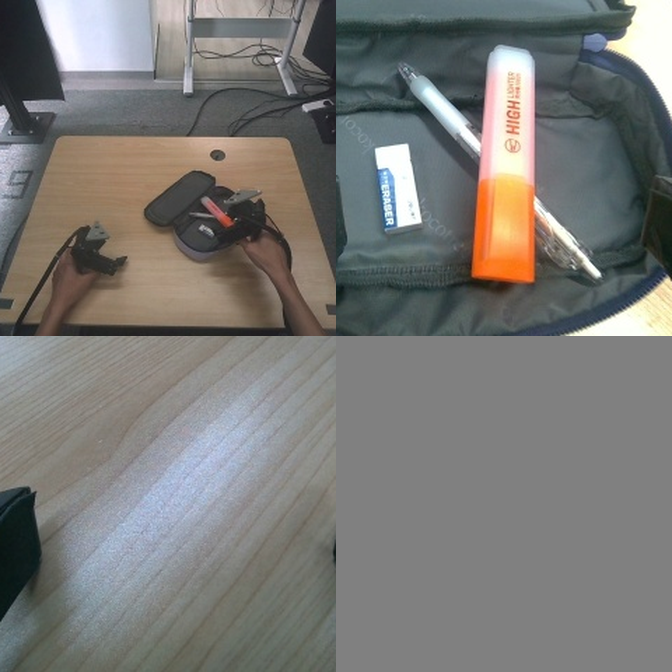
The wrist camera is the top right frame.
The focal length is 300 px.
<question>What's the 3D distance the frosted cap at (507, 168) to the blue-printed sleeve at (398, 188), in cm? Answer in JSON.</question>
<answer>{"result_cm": 5.3}</answer>
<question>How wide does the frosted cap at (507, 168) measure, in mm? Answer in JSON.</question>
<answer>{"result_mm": 24}</answer>
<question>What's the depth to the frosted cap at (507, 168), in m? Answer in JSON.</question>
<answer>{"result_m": 0.132}</answer>
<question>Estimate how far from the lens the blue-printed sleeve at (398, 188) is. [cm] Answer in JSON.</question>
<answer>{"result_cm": 14.6}</answer>
